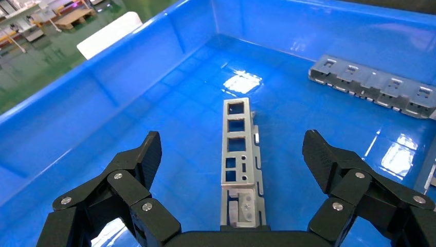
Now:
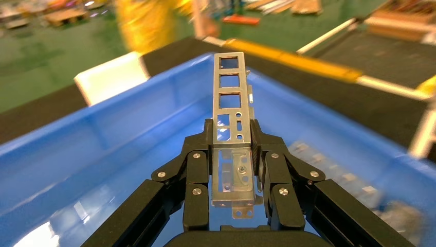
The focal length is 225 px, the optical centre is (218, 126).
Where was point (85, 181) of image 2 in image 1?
[102, 140]
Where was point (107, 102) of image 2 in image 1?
[104, 53]
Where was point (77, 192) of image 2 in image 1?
[96, 150]
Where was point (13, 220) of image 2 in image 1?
[43, 183]
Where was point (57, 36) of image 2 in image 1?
[72, 39]
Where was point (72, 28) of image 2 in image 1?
[83, 27]
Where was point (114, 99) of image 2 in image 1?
[111, 48]
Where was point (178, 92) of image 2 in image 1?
[180, 34]
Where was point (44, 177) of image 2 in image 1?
[62, 140]
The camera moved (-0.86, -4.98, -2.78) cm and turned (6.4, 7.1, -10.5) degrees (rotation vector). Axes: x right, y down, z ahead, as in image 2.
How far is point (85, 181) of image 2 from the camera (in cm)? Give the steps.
Same point in image 1: (102, 140)
Lens distortion: small
Corrected for the turn = (102, 140) rotated by (-6.4, -7.1, 10.5) degrees = (60, 141)
Parallax in y = 141 − 181 = -40 px
Pixels from centre = 141 − 126 = 15 px
Depth = (focal length × move down − pixels from centre × move ahead) ÷ parallax = (225 × (-4.98) − 15 × (-2.78)) ÷ (-40) = (-1120.5 − (-41.7)) ÷ (-40) = -1078.8 ÷ (-40) = 27.0 cm
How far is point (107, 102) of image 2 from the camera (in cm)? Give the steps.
Same point in image 1: (104, 53)
Lens distortion: small
Corrected for the turn = (104, 53) rotated by (-6.4, -7.1, 10.5) degrees = (85, 53)
Parallax in y = 53 − 102 = -49 px
Pixels from centre = 53 − 126 = -73 px
Depth = (focal length × move down − pixels from centre × move ahead) ÷ parallax = (225 × (-4.98) − (-73) × (-2.78)) ÷ (-49) = (-1120.5 − 202.94) ÷ (-49) = -1323.44 ÷ (-49) = 27.0 cm
